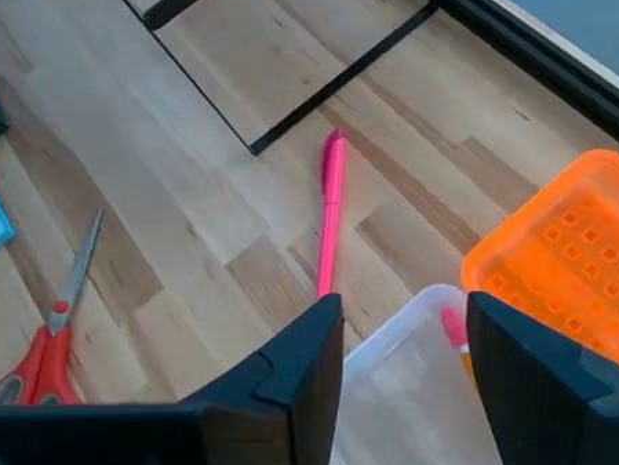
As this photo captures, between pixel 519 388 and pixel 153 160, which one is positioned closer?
pixel 519 388

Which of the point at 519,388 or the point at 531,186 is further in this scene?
the point at 531,186

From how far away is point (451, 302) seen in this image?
276mm

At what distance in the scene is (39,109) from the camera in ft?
1.474

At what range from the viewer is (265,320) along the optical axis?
32.5 cm

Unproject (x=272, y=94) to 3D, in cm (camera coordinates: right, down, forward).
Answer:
(-3.0, -11.7, 38.9)

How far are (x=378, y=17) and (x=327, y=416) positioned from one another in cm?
38.4

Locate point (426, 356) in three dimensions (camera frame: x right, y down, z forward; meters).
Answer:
(0.078, 0.082, 0.287)

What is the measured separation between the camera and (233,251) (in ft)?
1.147

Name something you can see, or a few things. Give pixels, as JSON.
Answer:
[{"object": "clear box", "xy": [394, 385]}]

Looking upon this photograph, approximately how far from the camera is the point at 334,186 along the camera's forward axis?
1.107ft

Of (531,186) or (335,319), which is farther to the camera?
(531,186)

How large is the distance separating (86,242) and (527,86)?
37.3cm

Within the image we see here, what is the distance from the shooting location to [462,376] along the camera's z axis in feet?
0.916

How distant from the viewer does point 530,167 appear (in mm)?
312

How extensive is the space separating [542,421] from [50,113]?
0.486 meters

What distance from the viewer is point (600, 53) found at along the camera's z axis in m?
0.331

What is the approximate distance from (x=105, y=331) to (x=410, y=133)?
27.5 cm
